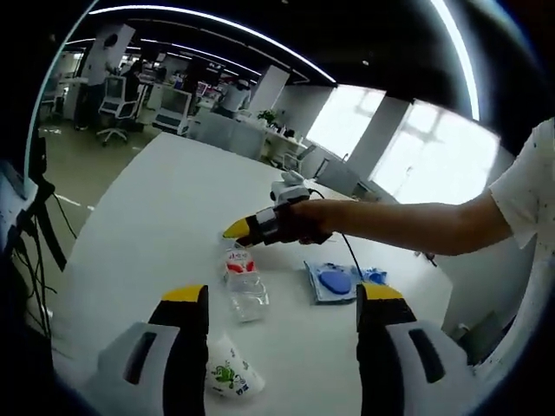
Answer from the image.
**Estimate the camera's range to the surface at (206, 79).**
2.37 meters

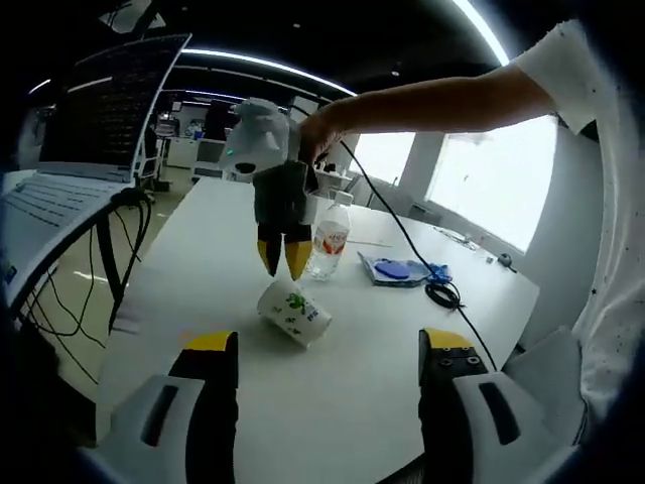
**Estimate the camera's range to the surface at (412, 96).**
0.20 meters

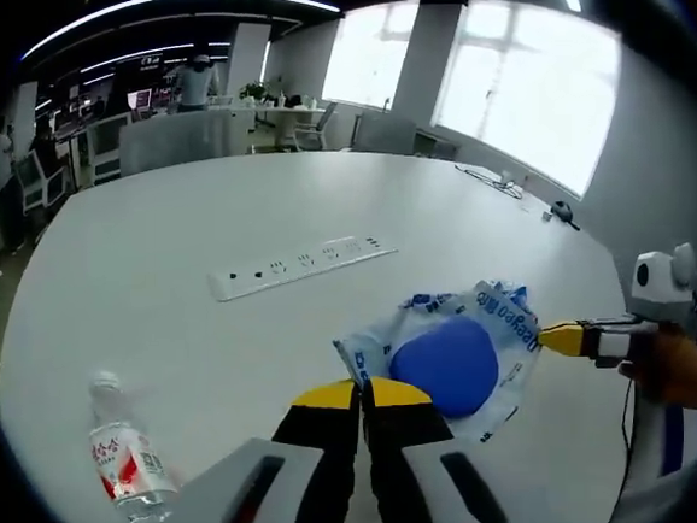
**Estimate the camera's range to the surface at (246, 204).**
0.46 meters

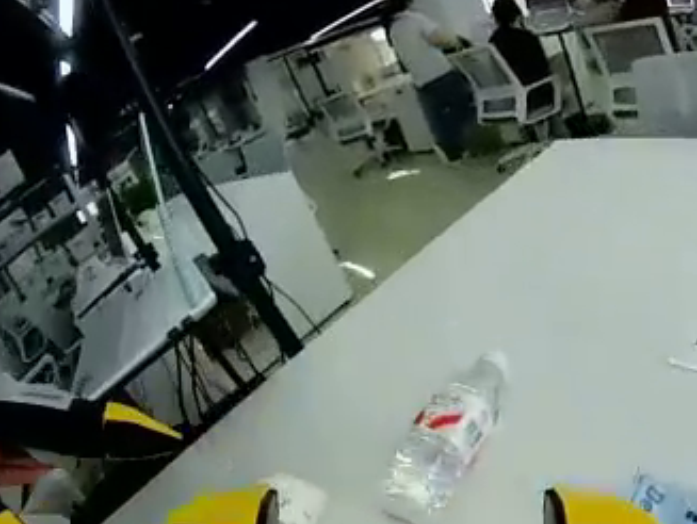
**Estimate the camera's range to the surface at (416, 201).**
3.31 meters

